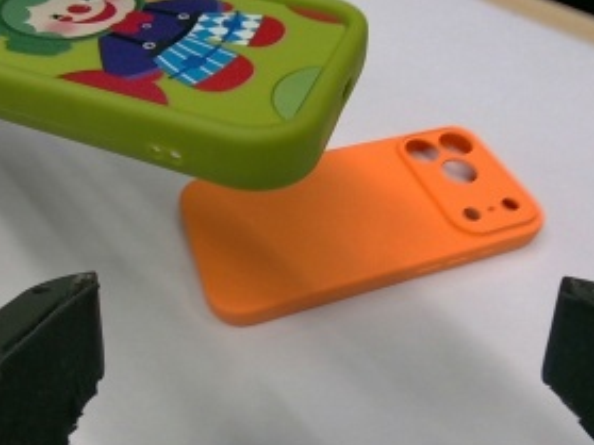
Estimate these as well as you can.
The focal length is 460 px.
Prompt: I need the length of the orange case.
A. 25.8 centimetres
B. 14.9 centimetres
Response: B. 14.9 centimetres

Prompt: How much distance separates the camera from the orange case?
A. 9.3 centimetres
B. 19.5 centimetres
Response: B. 19.5 centimetres

